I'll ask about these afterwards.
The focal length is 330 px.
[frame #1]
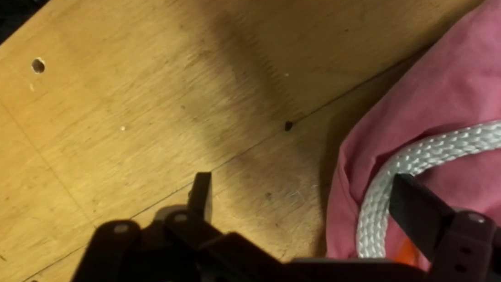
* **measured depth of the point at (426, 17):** 0.178m
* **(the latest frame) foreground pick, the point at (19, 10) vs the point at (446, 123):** the point at (446, 123)
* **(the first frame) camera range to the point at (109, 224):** 0.107m
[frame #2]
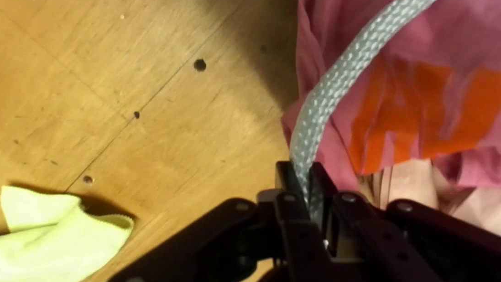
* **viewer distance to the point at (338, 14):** 0.181m
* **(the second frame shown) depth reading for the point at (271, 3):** 0.226m
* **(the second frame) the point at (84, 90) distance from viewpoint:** 0.268m
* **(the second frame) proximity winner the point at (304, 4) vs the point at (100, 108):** the point at (304, 4)
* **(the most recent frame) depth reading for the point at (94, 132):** 0.285m
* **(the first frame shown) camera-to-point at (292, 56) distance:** 0.192m
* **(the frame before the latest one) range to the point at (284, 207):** 0.217m
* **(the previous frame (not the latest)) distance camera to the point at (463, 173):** 0.163m
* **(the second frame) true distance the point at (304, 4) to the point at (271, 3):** 0.045m
